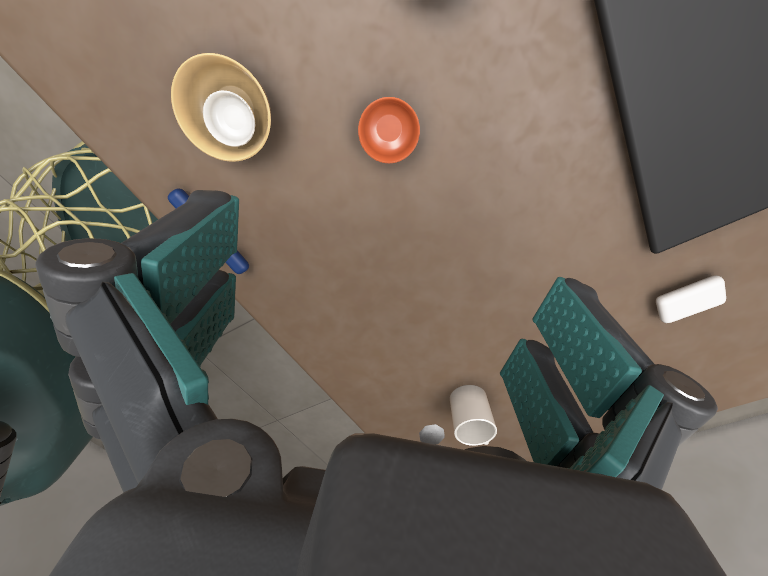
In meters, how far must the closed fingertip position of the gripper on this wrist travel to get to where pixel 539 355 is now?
0.06

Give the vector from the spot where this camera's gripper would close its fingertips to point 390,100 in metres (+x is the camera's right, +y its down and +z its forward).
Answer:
(0.007, -0.239, 0.317)

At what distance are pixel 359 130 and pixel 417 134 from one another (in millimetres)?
76

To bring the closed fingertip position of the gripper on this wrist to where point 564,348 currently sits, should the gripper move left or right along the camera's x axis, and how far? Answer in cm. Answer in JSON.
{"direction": "right", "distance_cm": 5.7}

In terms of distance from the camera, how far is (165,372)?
0.06m

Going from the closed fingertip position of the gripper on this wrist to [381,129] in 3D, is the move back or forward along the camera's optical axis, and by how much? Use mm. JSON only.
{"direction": "forward", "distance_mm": 354}

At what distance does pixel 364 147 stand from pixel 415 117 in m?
0.07

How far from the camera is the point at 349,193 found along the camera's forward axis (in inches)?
21.50

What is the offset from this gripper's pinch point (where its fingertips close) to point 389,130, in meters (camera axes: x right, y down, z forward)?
(0.006, -0.218, 0.355)

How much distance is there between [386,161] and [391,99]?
0.07 m

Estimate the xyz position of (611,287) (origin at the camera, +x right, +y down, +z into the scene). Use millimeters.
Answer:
(395, -1, 625)

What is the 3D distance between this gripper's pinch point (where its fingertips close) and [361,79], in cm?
42.9

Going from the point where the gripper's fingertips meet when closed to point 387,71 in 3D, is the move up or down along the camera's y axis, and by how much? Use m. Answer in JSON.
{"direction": "up", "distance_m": 0.280}

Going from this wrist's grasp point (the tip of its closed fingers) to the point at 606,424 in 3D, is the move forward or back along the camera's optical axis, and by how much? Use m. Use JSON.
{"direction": "back", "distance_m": 0.037}

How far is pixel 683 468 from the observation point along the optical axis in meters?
1.88

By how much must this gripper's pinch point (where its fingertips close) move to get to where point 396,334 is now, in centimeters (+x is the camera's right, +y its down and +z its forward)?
(2.2, 8.6, 55.5)

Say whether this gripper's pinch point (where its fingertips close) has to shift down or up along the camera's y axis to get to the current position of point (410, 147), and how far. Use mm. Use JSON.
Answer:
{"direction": "up", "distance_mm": 192}

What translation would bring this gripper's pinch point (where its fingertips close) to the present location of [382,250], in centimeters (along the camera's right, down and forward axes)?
(-0.4, -6.5, 46.0)

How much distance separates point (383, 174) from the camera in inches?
20.86

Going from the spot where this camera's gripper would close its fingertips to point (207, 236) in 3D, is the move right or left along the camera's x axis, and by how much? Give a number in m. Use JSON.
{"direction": "left", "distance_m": 0.050}
